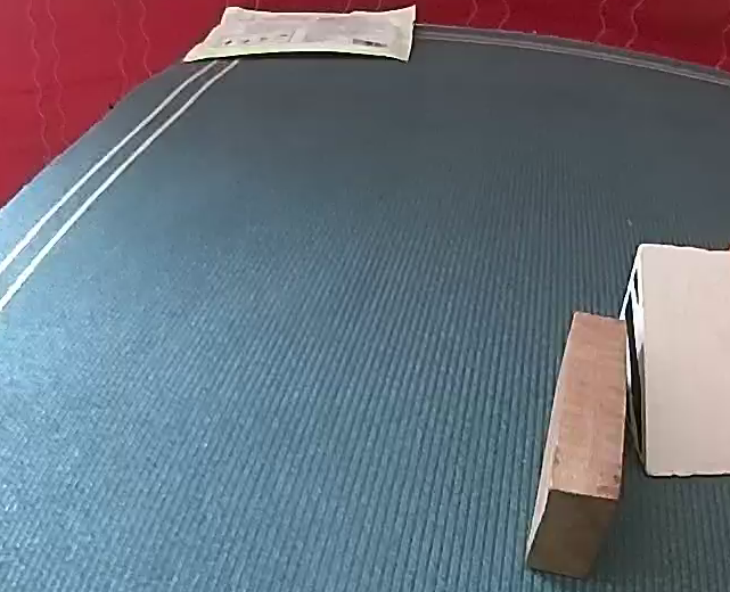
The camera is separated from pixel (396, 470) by 164 millimeters.
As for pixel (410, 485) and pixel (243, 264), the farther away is pixel (243, 264).
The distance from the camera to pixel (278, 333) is 208 millimeters.
